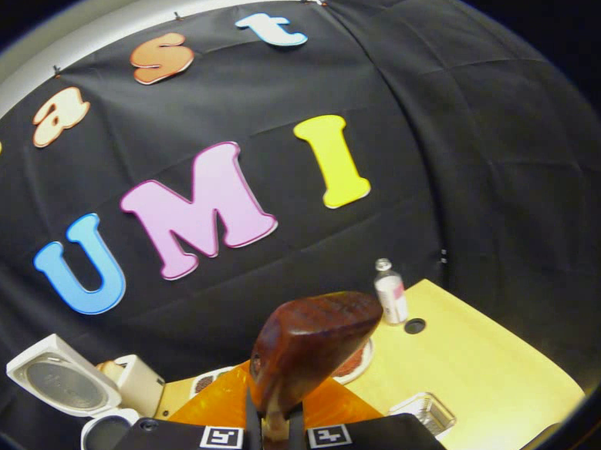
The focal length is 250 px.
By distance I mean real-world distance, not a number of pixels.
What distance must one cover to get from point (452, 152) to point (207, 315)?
1.008 meters

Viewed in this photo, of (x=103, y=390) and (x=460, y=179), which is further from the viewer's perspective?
(x=460, y=179)

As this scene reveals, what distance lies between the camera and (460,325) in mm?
453

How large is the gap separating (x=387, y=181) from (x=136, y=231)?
779 millimetres

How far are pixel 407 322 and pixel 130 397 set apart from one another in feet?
2.549

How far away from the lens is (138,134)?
1.722 ft

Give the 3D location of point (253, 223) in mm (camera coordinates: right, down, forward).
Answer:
(-125, -7, 654)

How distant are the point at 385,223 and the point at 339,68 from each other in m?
0.630

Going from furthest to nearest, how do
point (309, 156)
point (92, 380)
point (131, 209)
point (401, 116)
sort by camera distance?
point (401, 116) → point (309, 156) → point (131, 209) → point (92, 380)

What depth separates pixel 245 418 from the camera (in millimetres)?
63

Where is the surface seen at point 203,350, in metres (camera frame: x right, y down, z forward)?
(-0.303, 0.450, 0.649)

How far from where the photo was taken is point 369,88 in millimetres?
722

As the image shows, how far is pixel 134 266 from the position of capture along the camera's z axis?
564 mm

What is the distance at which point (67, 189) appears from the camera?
46.8cm

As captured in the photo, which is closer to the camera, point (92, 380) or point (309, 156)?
point (92, 380)

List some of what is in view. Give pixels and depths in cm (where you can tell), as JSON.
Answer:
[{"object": "cooker", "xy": [65, 384]}, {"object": "bottle", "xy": [391, 291], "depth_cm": 52.0}, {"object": "spoon", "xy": [312, 341], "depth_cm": 5.6}]

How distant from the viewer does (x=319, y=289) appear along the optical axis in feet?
2.432

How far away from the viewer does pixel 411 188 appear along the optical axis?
820mm
